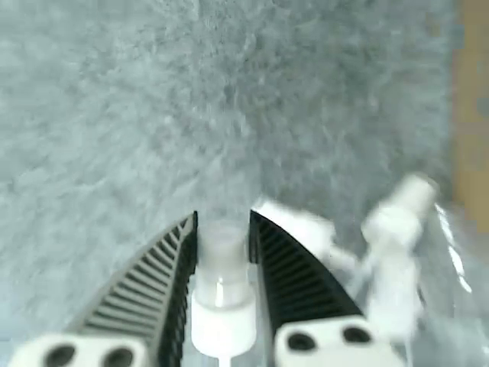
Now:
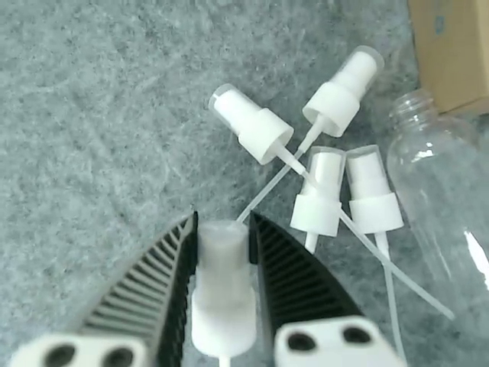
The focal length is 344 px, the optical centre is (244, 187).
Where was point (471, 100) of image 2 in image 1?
out of view
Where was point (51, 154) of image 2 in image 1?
[96, 248]
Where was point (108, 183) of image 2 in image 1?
hidden
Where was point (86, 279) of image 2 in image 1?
hidden
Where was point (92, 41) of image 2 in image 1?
[126, 140]
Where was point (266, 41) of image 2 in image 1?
[303, 143]
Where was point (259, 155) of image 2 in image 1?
hidden
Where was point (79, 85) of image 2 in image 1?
[117, 183]
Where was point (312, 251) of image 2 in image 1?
hidden
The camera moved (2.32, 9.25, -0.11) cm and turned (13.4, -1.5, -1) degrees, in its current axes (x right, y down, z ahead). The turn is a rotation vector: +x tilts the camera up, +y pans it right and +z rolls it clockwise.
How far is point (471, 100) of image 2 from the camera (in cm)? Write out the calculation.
Match in image 1: out of view, so can't triangulate
Depth by eye ~ 13.7 cm
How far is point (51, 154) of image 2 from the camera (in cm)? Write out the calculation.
Match in image 1: (96, 248)
Lens distortion: small
Corrected for the turn = (96, 248) rotated by (-13.4, 1.5, 1) degrees = (95, 332)
Shift in y = 332 - 154 = 178 px
Pixels from centre = 332 - 187 = 145 px
Depth = (focal length * move down - pixels from centre * move ahead) / shift = (344 * 9.25 - 145 * (-0.11)) / 178 = (3182 - (-15.95)) / 178 = 3197.95 / 178 = 18.0 cm
